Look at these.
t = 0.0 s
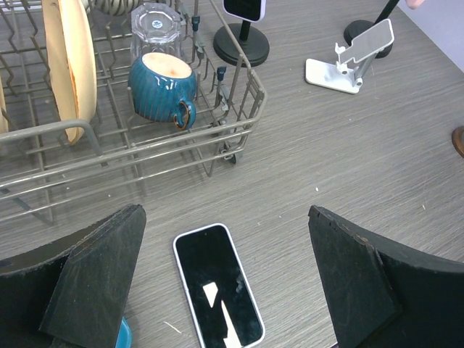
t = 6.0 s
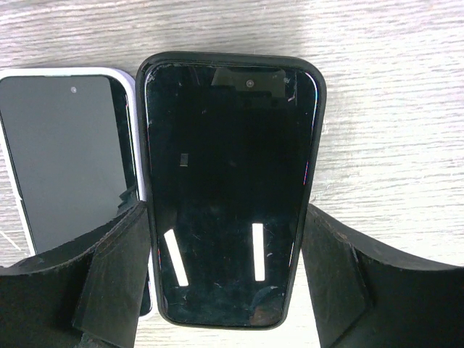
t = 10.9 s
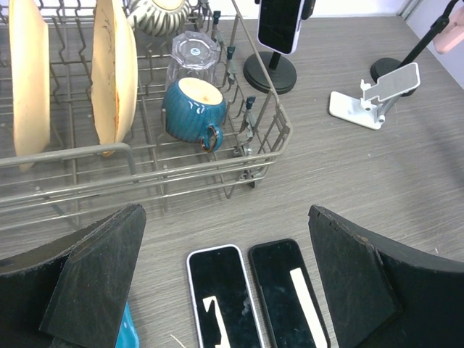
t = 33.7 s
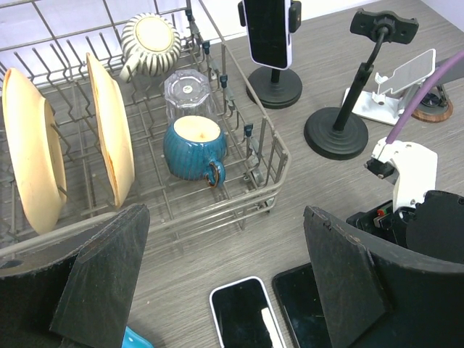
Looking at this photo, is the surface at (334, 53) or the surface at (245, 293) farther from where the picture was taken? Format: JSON {"estimate": "surface at (334, 53)"}
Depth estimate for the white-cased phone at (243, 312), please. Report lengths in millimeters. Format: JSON {"estimate_mm": 362}
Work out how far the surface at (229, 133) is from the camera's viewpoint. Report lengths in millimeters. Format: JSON {"estimate_mm": 509}
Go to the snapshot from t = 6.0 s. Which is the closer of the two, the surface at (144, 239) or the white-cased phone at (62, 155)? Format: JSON {"estimate": "surface at (144, 239)"}
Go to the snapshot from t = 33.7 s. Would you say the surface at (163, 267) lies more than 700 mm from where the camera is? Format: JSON {"estimate": false}
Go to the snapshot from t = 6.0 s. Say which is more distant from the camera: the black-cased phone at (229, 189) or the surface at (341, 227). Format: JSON {"estimate": "black-cased phone at (229, 189)"}
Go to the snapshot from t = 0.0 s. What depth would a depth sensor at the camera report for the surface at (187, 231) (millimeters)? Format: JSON {"estimate_mm": 381}
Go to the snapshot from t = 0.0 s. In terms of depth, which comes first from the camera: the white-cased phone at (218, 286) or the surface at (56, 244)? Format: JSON {"estimate": "surface at (56, 244)"}
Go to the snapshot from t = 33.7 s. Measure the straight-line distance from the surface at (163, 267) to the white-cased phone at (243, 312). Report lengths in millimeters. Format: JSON {"estimate_mm": 127}
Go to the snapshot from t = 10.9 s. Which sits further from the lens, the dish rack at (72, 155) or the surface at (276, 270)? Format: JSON {"estimate": "surface at (276, 270)"}
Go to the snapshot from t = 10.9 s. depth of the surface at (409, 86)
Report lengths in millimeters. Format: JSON {"estimate_mm": 474}
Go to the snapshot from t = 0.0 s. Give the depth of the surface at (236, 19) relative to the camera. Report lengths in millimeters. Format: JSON {"estimate_mm": 603}
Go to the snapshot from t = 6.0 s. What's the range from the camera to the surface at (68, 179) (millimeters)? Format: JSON {"estimate_mm": 153}
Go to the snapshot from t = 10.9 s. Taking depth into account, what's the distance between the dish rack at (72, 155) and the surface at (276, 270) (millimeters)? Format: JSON {"estimate_mm": 293}
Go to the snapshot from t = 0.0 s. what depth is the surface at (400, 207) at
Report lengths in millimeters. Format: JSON {"estimate_mm": 455}
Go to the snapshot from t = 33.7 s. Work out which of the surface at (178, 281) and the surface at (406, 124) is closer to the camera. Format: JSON {"estimate": "surface at (178, 281)"}
